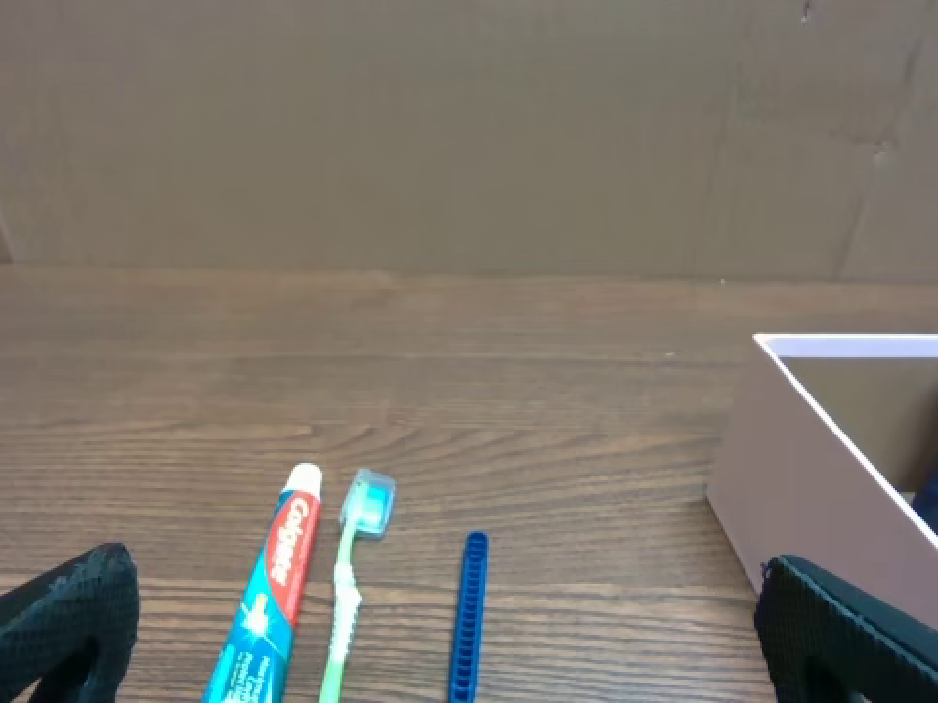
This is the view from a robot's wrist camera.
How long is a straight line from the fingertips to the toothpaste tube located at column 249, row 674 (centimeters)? about 19.0 centimeters
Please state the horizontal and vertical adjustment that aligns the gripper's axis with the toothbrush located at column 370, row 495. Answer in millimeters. left by 43 millimeters and down by 141 millimeters
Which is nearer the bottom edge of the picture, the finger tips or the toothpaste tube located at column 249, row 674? the toothpaste tube located at column 249, row 674
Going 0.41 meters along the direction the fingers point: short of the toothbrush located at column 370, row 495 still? no
